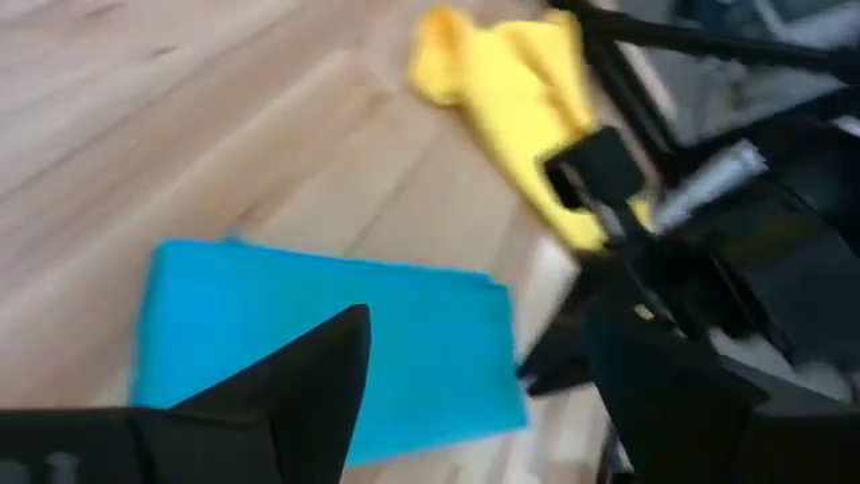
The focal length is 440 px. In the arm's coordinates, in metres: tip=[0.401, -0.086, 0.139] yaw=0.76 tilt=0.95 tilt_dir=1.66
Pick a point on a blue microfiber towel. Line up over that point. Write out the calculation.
Blue microfiber towel: at (239, 296)
Going straight down, the gripper lands at: (263, 362)
Gap right in the image ≈ -0.021 m
Gap up in the image ≈ 0.028 m
Image right, in the arm's axes = (cos(yaw), sin(yaw)) = (cos(0.76), sin(0.76)) = (0.725, 0.689)
Image up, in the arm's axes = (-sin(yaw), cos(yaw)) = (-0.689, 0.725)
Move = gap right × image right + gap up × image up = -0.021 × (0.725, 0.689) + 0.028 × (-0.689, 0.725) = (-0.035, 0.006) m
Target = tip + move = (0.401, -0.086) + (-0.035, 0.006) = (0.366, -0.080) m
Distance to move = √((-0.035)² + 0.006²) = 0.036 m
Lined up before moving (within 0.02 m)? 0.036 ≥ 0.02, so no
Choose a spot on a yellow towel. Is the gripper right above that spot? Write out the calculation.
Yellow towel: at (500, 71)
Going straight down, the gripper lands at: (263, 362)
Gap right in the image ≈ 0.160 m
Gap up in the image ≈ 0.248 m
Image right, in the arm's axes = (cos(yaw), sin(yaw)) = (cos(0.76), sin(0.76)) = (0.725, 0.689)
Image up, in the arm's axes = (-sin(yaw), cos(yaw)) = (-0.689, 0.725)
Move = gap right × image right + gap up × image up = 0.160 × (0.725, 0.689) + 0.248 × (-0.689, 0.725) = (-0.055, 0.290) m
Target = tip + move = (0.401, -0.086) + (-0.055, 0.290) = (0.346, 0.204) m
Distance to move = √((-0.055)² + 0.290²) = 0.295 m
Lined up (within 0.02 m)? 0.295 ≥ 0.02, so no
